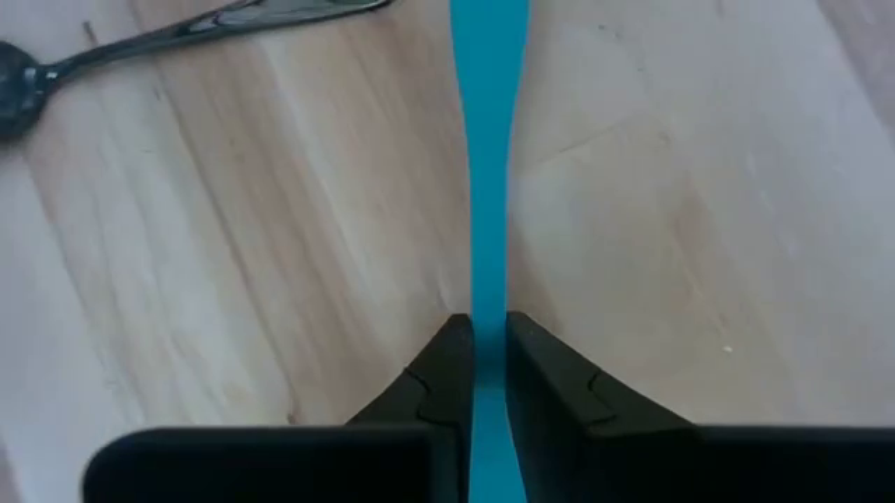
end effector to the metal spoon at pixel x=32, y=78 axial (inches):
2.0
up/down move to align with the metal spoon at pixel x=32, y=78 (tool frame) (inches; count down as positive):
-2.3
required lateral move for the metal spoon at pixel x=32, y=78:
left
